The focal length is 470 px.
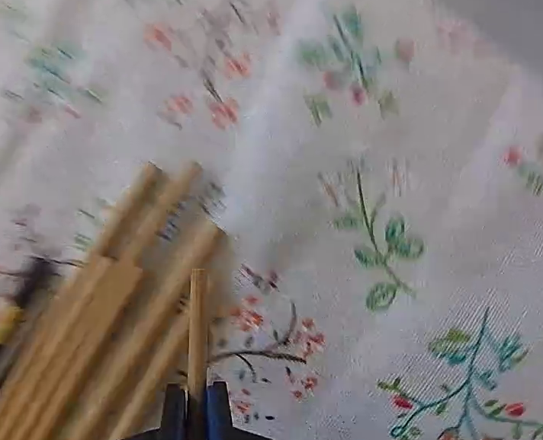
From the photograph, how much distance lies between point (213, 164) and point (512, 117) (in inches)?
4.04

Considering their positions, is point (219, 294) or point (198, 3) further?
point (198, 3)

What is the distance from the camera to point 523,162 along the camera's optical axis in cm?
13.4

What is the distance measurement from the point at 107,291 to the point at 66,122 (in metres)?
0.074

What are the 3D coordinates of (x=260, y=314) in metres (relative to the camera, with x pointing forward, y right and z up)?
(0.146, -0.003, -0.030)

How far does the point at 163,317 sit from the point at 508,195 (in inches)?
4.67

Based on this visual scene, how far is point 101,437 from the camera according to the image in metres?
0.148

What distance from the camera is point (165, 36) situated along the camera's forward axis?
172 mm

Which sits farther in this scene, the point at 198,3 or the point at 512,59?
the point at 198,3

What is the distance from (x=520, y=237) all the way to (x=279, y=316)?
80mm

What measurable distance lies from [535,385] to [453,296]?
1.54 inches

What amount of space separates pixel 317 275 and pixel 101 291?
0.075 meters

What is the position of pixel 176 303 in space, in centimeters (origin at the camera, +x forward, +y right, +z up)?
(15.1, -3.1, -2.7)

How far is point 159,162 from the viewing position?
163 mm

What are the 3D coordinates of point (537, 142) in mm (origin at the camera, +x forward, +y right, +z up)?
(134, 87, 27)

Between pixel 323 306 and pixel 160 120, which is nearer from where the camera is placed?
pixel 323 306

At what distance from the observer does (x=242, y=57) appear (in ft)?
0.532

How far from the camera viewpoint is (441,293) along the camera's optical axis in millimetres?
134

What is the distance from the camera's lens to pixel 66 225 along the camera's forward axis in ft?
0.550

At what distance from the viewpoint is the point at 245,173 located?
0.505ft

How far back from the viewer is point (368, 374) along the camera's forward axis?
135mm
